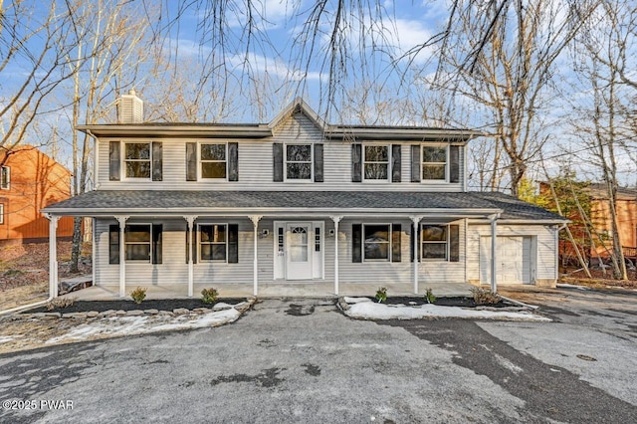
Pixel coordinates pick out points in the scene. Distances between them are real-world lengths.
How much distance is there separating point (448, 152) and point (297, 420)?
9.54m

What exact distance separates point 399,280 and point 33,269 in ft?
50.5

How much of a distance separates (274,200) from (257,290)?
2.63 m

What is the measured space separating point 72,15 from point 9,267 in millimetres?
17455

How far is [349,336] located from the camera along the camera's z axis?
5.59m

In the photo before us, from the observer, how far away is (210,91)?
1826 millimetres

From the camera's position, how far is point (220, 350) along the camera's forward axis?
196 inches

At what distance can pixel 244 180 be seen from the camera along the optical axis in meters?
10.0

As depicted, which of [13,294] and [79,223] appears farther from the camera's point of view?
[79,223]

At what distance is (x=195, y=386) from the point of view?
3.88 metres

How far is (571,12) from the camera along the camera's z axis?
1.80 metres

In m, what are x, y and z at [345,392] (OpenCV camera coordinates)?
(0.33, 2.21, 3.70)

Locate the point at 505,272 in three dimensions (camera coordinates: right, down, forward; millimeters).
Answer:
(6500, 2097, 10547)

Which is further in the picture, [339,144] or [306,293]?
[339,144]

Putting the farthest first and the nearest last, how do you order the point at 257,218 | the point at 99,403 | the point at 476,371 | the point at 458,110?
1. the point at 257,218
2. the point at 476,371
3. the point at 99,403
4. the point at 458,110

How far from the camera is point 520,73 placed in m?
2.03

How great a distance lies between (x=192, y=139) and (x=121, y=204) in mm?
2941

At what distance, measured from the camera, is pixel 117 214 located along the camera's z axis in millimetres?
8047

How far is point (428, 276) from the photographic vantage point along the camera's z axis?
1009 centimetres

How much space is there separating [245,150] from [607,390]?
31.8 feet

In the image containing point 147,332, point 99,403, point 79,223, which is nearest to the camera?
point 99,403

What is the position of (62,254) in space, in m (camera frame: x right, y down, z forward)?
(-15.21, 2.51, 17.97)

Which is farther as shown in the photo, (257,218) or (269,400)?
(257,218)
